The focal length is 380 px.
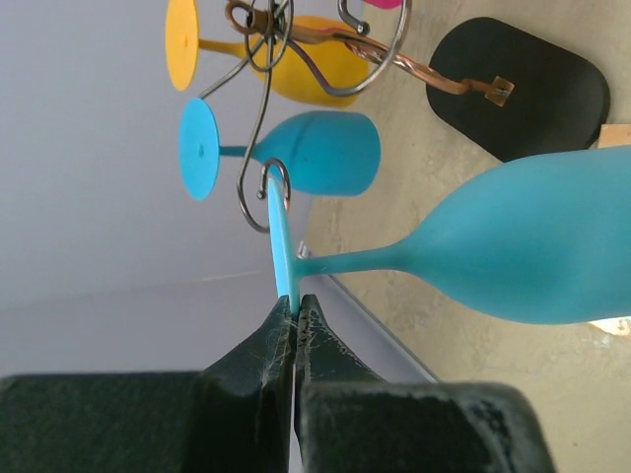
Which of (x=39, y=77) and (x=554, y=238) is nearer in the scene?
(x=554, y=238)

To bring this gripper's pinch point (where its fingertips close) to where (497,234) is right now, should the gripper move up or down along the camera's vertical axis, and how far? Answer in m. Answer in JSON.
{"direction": "up", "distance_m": 0.027}

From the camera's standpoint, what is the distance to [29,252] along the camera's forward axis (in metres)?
0.532

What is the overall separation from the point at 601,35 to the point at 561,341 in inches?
12.26

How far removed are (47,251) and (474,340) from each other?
607 millimetres

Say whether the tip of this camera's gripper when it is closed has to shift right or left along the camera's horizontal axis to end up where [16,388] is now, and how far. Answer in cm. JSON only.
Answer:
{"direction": "left", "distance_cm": 1.8}

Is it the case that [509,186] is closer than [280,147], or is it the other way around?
[509,186]

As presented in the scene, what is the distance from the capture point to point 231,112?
59.5cm

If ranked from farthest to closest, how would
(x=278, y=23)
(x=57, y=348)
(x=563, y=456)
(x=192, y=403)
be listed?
1. (x=57, y=348)
2. (x=563, y=456)
3. (x=278, y=23)
4. (x=192, y=403)

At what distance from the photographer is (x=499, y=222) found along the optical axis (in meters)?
0.144

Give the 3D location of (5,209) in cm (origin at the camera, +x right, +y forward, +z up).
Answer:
(-40.9, 49.2, 4.0)

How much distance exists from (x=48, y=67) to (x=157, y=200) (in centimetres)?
21.7

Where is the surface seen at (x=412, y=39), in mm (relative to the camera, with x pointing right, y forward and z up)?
(129, 533, 280)

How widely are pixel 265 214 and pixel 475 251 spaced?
604 mm

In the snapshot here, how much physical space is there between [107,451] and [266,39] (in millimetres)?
259

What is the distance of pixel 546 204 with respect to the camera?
0.468 feet

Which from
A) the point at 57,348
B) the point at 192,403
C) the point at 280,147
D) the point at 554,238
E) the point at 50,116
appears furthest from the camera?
the point at 57,348

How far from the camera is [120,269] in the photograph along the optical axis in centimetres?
62.0

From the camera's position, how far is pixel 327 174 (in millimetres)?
341

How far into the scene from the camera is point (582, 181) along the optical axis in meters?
0.146

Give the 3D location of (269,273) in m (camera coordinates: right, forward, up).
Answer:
(-0.105, 0.794, -0.069)

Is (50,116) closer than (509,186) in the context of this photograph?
No

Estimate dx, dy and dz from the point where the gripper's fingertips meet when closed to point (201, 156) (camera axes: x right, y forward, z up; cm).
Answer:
(-8.3, 14.5, 8.9)

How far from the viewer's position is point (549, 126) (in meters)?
0.389

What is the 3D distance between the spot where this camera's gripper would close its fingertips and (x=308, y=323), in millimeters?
38

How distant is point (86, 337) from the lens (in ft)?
1.760

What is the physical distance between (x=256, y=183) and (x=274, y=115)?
122 millimetres
